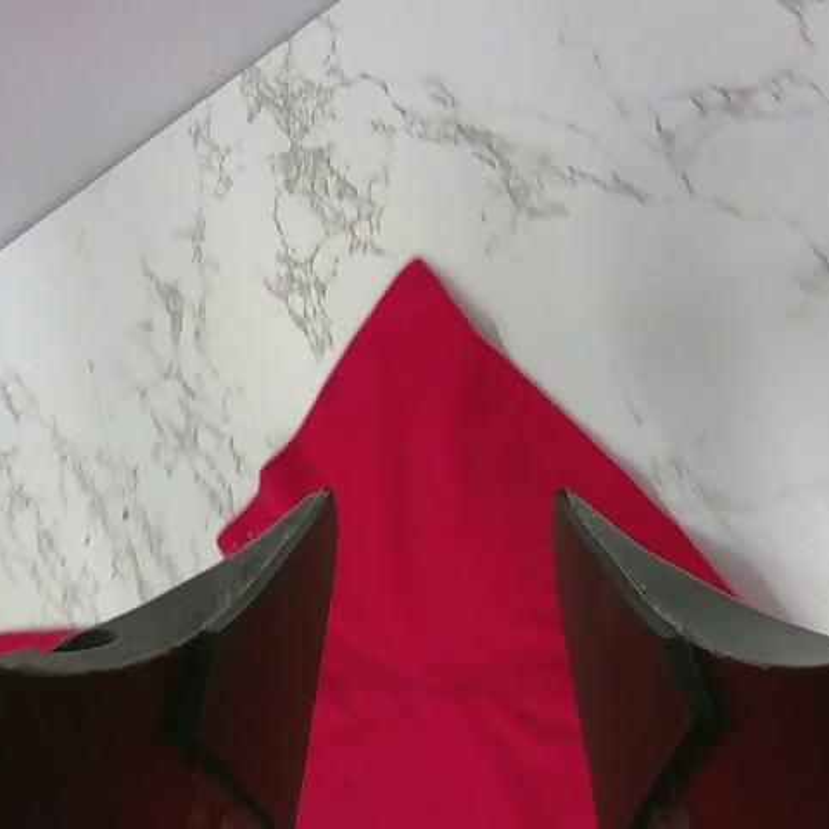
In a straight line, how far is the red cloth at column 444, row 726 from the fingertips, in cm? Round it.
The gap between the jaw tips and the red cloth at column 444, row 726 is about 15 cm.

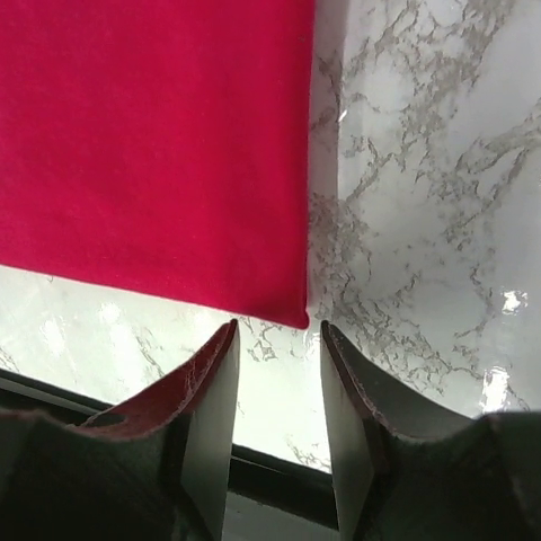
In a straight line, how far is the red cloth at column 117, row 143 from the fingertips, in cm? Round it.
The gap between the jaw tips and the red cloth at column 117, row 143 is about 8 cm.

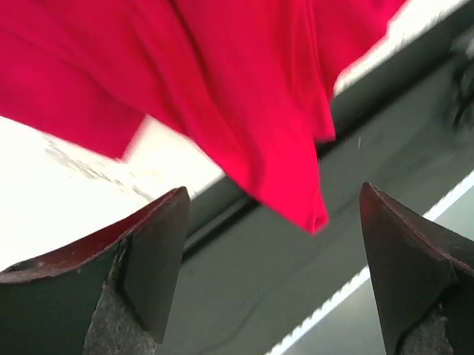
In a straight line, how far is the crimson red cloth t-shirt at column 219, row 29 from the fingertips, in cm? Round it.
The gap between the jaw tips and the crimson red cloth t-shirt at column 219, row 29 is about 11 cm.

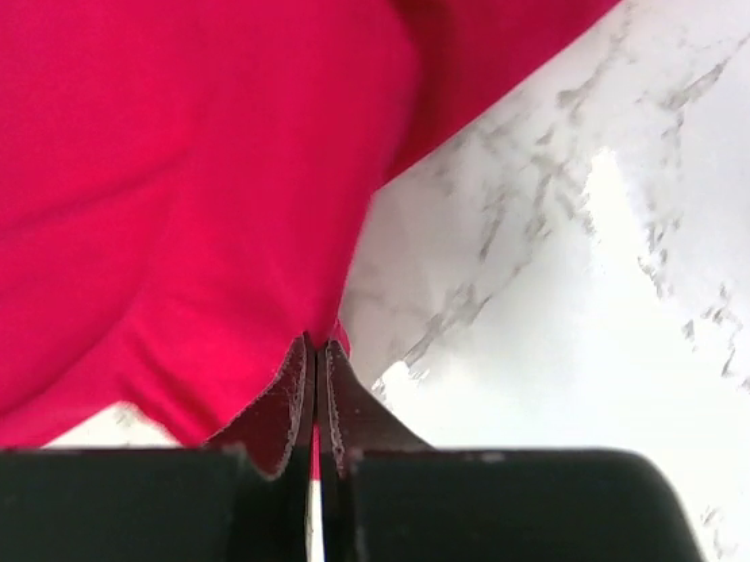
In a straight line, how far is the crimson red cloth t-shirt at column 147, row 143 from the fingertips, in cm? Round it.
The gap between the jaw tips and the crimson red cloth t-shirt at column 147, row 143 is about 12 cm.

